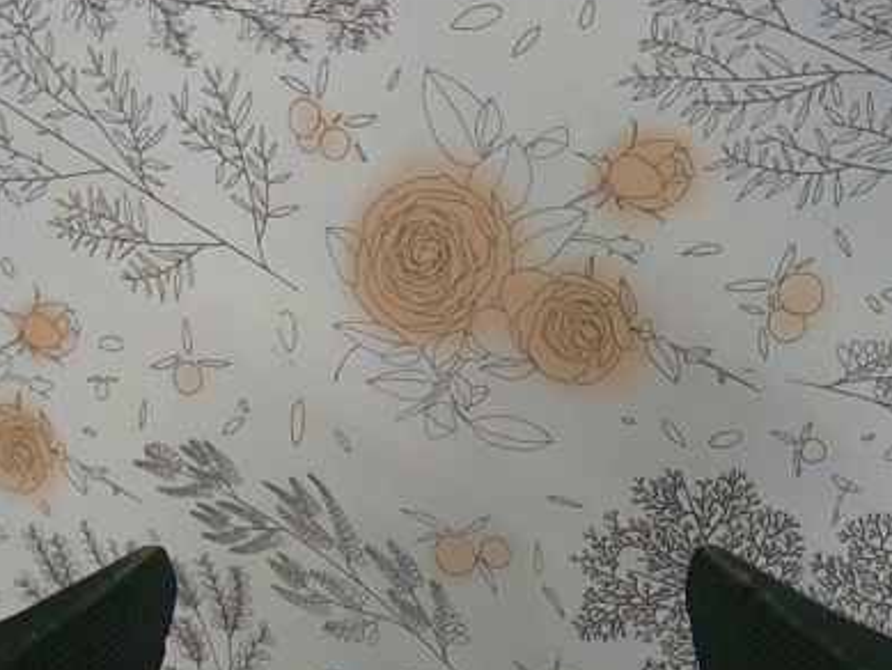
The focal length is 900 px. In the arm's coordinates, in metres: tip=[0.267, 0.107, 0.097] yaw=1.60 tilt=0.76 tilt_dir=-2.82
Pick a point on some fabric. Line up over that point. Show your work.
Fabric: at (432, 258)
Where the gripper would land: (521, 476)
Offset right in the image: about -0.022 m
Offset up in the image: about 0.056 m
Image right, in the arm's axes = (cos(yaw), sin(yaw)) = (cos(1.60), sin(1.60)) = (-0.029, 1.000)
Image up, in the arm's axes = (-sin(yaw), cos(yaw)) = (-1.000, -0.029)
Move = offset right * image right + offset up * image up = -0.022 * (-0.029, 1.000) + 0.056 * (-1.000, -0.029) = (-0.055, -0.024) m
Target = tip + move = (0.267, 0.107) + (-0.055, -0.024) = (0.212, 0.083) m
Length of the move = sqrt((-0.055)^2 + (-0.024)^2) = 0.060 m
Already lined up (within 0.02 m)? 0.060 >= 0.02, so no
